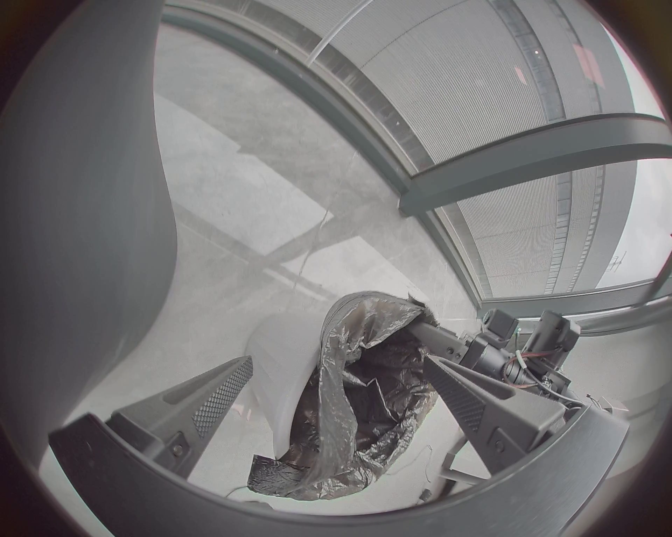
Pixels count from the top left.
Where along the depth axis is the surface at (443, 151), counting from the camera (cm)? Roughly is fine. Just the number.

54

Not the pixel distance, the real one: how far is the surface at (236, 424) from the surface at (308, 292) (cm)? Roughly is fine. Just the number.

32

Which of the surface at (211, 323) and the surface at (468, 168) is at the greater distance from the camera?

surface at (468, 168)

